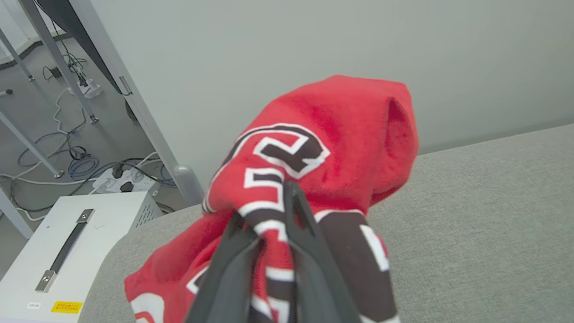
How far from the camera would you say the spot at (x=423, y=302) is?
The camera is 25.3 cm from the spot at (x=423, y=302).

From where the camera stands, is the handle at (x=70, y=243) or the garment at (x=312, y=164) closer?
I'd say the garment.

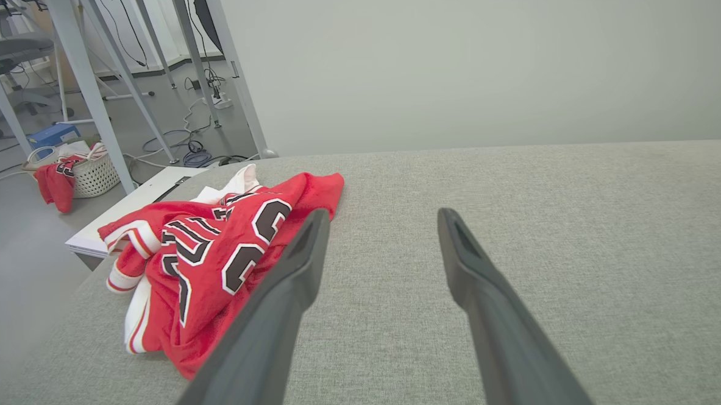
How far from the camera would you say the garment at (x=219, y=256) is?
The camera is 22.0 cm from the garment at (x=219, y=256).

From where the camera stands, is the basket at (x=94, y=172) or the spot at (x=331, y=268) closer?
I'd say the spot at (x=331, y=268).

